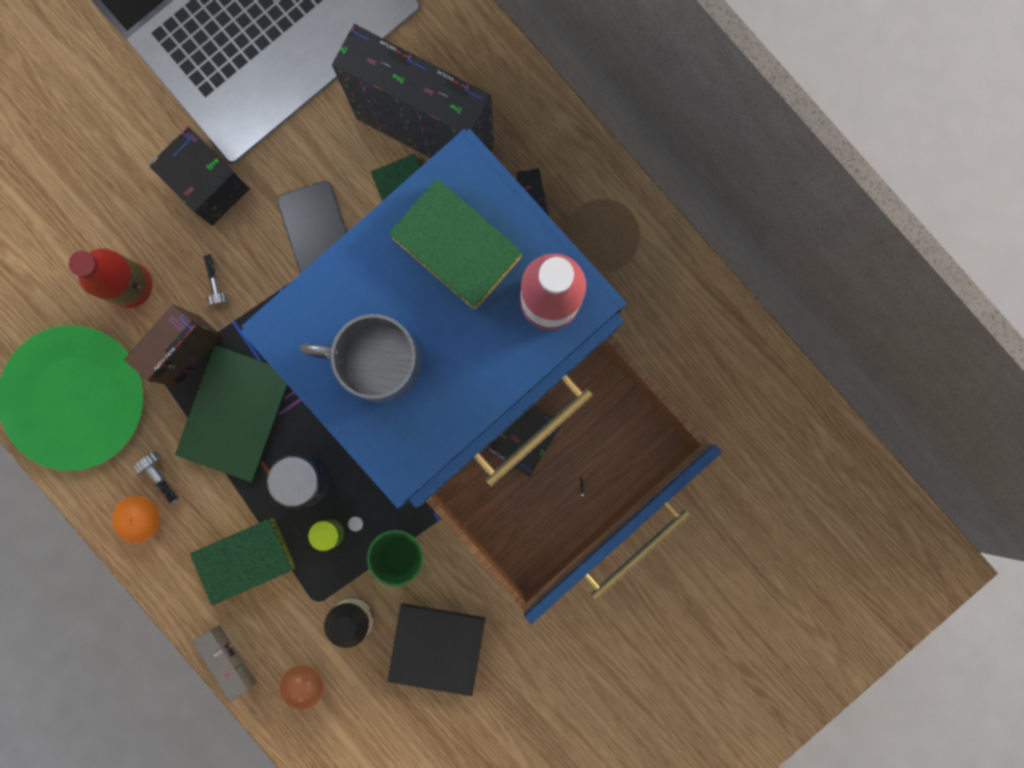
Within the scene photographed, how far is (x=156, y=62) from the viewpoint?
2.06 meters

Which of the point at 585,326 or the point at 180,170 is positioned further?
the point at 180,170

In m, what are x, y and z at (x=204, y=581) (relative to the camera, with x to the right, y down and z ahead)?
(-0.390, 0.250, 2.007)

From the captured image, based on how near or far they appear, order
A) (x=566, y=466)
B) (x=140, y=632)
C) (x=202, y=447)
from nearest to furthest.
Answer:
1. (x=566, y=466)
2. (x=202, y=447)
3. (x=140, y=632)

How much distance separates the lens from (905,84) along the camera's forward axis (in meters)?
2.75

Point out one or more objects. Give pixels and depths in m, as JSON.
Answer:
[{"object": "bottle", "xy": [349, 622], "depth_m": 1.910}, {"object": "sponge", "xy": [242, 561], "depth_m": 2.008}]

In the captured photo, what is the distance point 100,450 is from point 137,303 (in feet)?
0.64

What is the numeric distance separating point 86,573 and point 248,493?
79.2cm

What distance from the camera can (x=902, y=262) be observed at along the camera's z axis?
1.54 meters

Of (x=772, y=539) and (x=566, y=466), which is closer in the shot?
(x=566, y=466)

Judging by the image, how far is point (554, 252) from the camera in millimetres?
1604

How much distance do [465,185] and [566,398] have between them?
1.239 feet

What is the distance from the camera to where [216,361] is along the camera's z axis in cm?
203.6

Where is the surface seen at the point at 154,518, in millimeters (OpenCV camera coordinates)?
(-453, 171, 2007)

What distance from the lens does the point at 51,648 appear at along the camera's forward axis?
8.887 feet

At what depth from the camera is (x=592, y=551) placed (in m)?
1.78

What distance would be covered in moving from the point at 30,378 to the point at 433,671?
64.3 cm

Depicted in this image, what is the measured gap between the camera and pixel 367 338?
1.60 m
